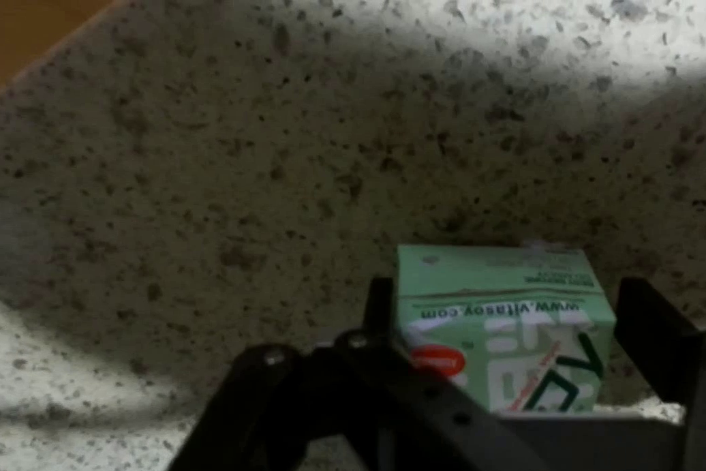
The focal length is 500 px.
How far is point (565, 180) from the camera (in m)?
0.165
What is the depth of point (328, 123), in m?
0.160
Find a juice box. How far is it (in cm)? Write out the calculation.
Position in the image: (506, 315)
Endpoints: (396, 326), (613, 331)
Apparent size = √((613 - 396)² + (331 - 326)²) = 217 px
True size ≈ 6.1 cm
Depth = focal length × true size / apparent size = 500 × 6.1 / 217 = 14.1 cm
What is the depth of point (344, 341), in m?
0.118
